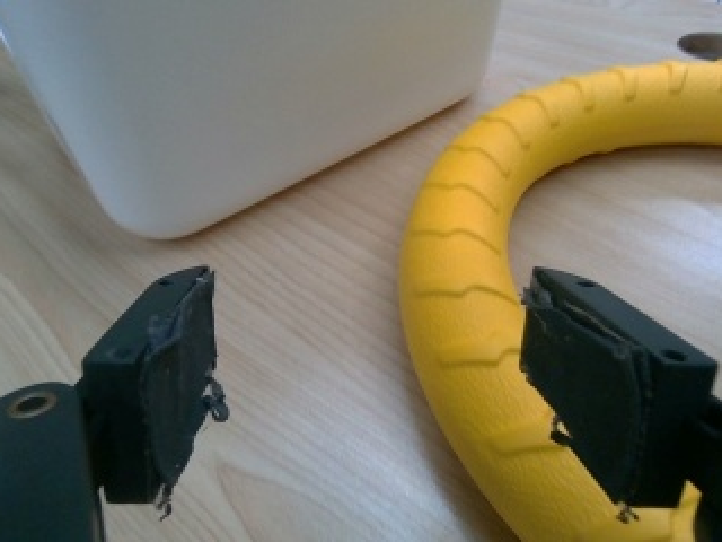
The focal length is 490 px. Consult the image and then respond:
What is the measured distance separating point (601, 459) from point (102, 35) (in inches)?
6.95

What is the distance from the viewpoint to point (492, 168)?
0.203 meters

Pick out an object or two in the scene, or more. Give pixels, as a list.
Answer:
- ring (481,226)

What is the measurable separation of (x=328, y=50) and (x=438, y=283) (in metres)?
0.116

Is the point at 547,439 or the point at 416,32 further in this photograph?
the point at 416,32

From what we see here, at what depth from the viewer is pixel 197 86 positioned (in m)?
0.181

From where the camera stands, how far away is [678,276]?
21.6 centimetres

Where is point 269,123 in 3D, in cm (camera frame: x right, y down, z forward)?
(-4.0, -6.5, 21.3)

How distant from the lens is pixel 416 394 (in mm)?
180

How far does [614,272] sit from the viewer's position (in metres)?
0.218

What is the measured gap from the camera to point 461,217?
0.181 m

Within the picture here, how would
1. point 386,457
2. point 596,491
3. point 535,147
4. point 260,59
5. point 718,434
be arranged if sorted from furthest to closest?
point 535,147
point 260,59
point 386,457
point 596,491
point 718,434

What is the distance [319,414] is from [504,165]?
0.407 ft

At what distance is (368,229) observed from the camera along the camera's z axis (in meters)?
0.239

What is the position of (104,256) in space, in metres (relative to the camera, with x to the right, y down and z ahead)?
(-0.125, -0.007, 0.230)

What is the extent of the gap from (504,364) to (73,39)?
167mm

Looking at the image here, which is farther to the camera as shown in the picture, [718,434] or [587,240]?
[587,240]

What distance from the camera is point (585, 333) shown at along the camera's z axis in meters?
0.081
